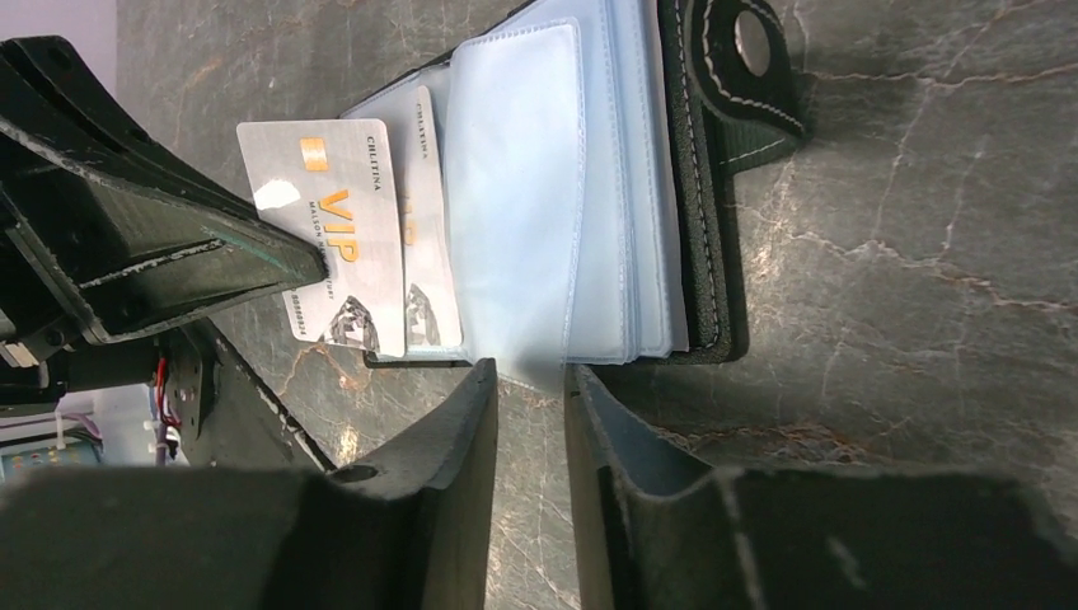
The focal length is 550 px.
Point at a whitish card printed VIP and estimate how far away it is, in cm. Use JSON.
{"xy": [319, 165], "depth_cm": 18.7}
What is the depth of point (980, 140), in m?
0.093
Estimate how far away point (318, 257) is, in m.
0.202
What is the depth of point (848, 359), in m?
0.108
